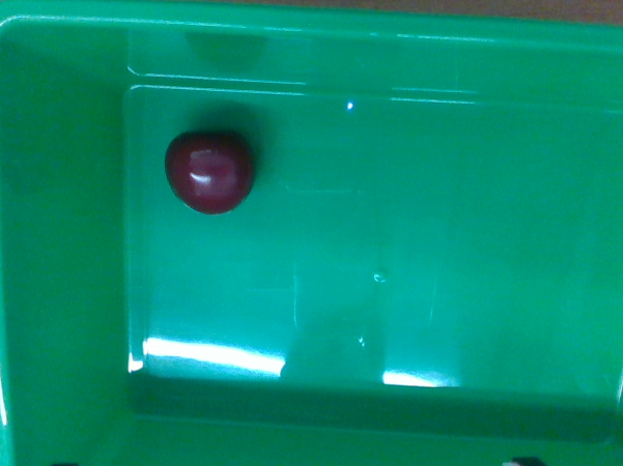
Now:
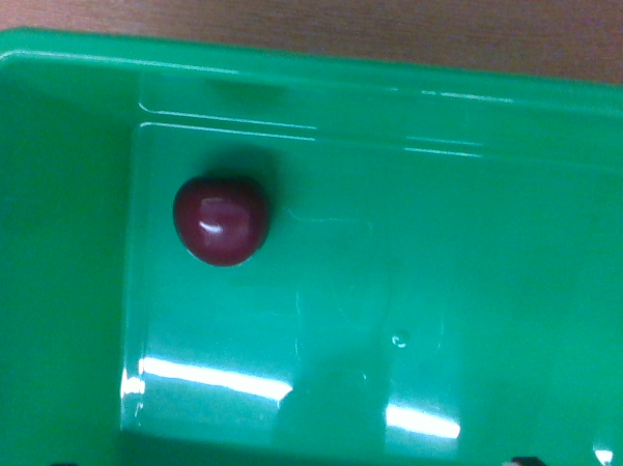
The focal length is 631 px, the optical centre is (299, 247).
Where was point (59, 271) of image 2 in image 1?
[65, 224]
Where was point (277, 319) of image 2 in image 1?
[268, 265]
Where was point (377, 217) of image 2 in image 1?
[357, 165]
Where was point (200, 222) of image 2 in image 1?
[190, 173]
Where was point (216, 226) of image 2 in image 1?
[205, 176]
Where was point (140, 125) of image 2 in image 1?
[130, 88]
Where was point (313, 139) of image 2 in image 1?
[293, 94]
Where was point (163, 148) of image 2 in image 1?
[153, 109]
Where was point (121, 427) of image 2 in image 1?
[130, 372]
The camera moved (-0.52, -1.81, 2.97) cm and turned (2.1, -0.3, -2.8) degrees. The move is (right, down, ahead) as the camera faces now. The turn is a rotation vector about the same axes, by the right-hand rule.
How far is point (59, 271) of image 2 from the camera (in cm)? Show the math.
Same point in image 1: (65, 224)
Lens distortion: small
With the camera's turn undone = (65, 224) rotated by (-2.1, 0.3, 2.8) degrees = (70, 236)
Disparity in y = 236 − 271 = -35 px
Pixels from centre = 236 − 247 = -11 px
Depth = (focal length × move down − pixels from centre × move ahead) ÷ disparity = (631 × (-1.81) − (-11) × 2.97) ÷ (-35) = (-1142.11 − (-32.67)) ÷ (-35) = -1109.44 ÷ (-35) = 31.7 cm
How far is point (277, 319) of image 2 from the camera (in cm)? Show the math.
Same point in image 1: (268, 265)
Lens distortion: small
With the camera's turn undone = (268, 265) rotated by (-2.1, 0.3, 2.8) degrees = (270, 287)
Disparity in y = 287 − 319 = -32 px
Pixels from centre = 287 − 247 = 40 px
Depth = (focal length × move down − pixels from centre × move ahead) ÷ disparity = (631 × (-1.81) − 40 × 2.97) ÷ (-32) = (-1142.11 − 118.8) ÷ (-32) = -1260.91 ÷ (-32) = 39.4 cm
